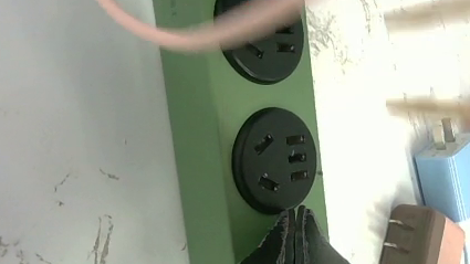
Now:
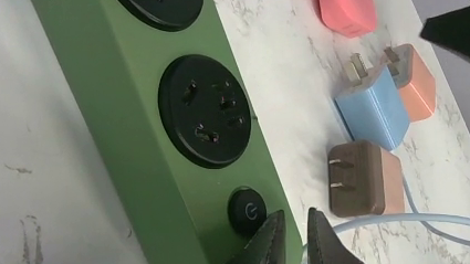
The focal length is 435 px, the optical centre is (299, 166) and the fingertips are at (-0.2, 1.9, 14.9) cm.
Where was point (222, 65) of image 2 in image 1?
[302, 121]
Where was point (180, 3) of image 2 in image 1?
[277, 61]
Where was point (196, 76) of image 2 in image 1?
[274, 128]
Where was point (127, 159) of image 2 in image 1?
[197, 185]
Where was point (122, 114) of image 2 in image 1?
[202, 148]
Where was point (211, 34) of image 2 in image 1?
[299, 91]
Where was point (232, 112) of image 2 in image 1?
[299, 165]
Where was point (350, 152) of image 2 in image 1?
[413, 216]
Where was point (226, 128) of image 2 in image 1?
[288, 179]
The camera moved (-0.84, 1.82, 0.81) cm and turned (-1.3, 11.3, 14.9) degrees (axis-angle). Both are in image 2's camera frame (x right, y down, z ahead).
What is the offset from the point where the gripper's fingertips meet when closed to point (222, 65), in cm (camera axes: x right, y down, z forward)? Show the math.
Same point in image 1: (302, 121)
Lens distortion: small
With the camera's turn undone = (302, 121) rotated by (1.3, -11.3, -14.9) degrees = (203, 122)
Parallax in y = 122 - 65 = 57 px
Pixels from centre = 122 - 166 = -44 px
Depth = (focal length * move down - pixels from centre * move ahead) / parallax = (435 * 1.82 - (-44) * 0.81) / 57 = (791.7 - (-35.64)) / 57 = 827.34 / 57 = 14.5 cm
Right of the camera = (x - centre x) * depth / focal length = (222 - 299) * 14.5 / 435 = -2.6 cm
Down from the camera = (y - centre y) * depth / focal length = (65 - 166) * 14.5 / 435 = -3.4 cm
Offset = (right, down, depth) - fingertips = (-2.6, -3.4, 14.5) - (-0.2, 1.9, 14.9) = (-2.4, -5.3, -0.4) cm
Between the fingers? no
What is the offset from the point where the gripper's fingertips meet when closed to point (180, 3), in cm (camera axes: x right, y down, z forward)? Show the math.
Same point in image 1: (277, 61)
Lens distortion: small
With the camera's turn undone = (277, 61) rotated by (1.3, -11.3, -14.9) degrees = (160, 68)
Parallax in y = 68 - 3 = 65 px
Pixels from centre = 68 - 166 = -98 px
Depth = (focal length * move down - pixels from centre * move ahead) / parallax = (435 * 1.82 - (-98) * 0.81) / 65 = (791.7 - (-79.38)) / 65 = 871.08 / 65 = 13.4 cm
Right of the camera = (x - centre x) * depth / focal length = (180 - 299) * 13.4 / 435 = -3.7 cm
Down from the camera = (y - centre y) * depth / focal length = (3 - 166) * 13.4 / 435 = -5.0 cm
Offset = (right, down, depth) - fingertips = (-3.7, -5.0, 13.4) - (-0.2, 1.9, 14.9) = (-3.5, -6.9, -1.5) cm
Between the fingers? no
